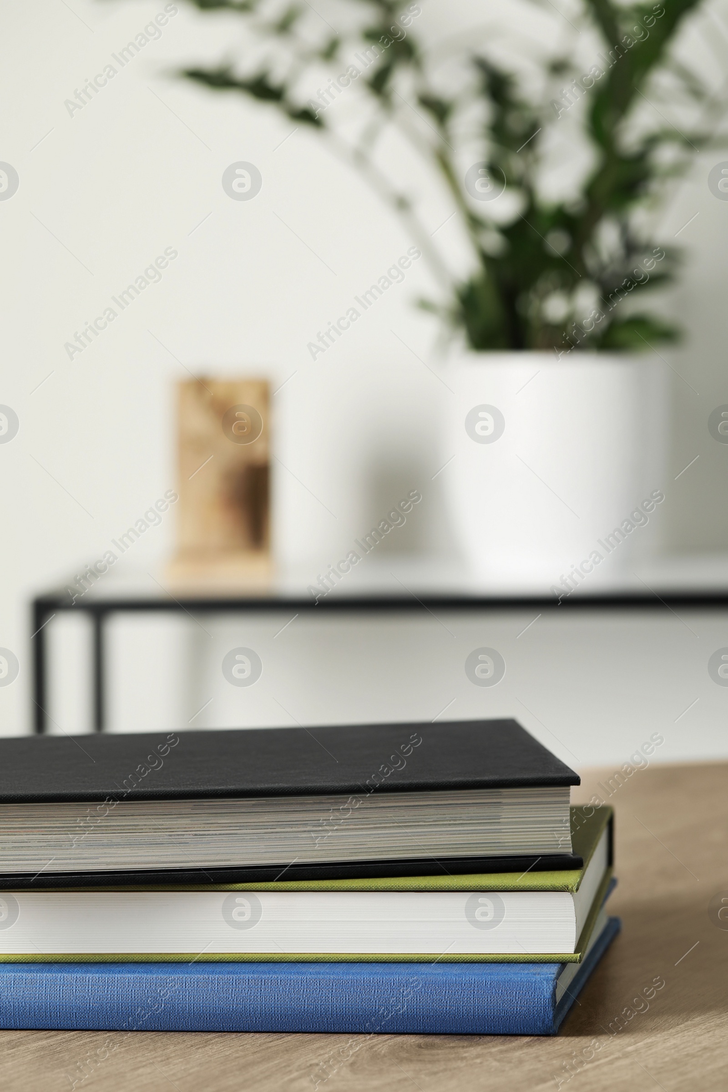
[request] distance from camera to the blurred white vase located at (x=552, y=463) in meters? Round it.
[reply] approximately 1.4 metres
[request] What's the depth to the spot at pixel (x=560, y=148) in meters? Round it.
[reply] approximately 1.6 metres
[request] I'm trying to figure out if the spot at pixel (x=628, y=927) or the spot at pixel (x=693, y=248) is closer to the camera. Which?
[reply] the spot at pixel (x=628, y=927)
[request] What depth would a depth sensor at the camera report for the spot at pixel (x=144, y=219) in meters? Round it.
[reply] approximately 1.6 metres
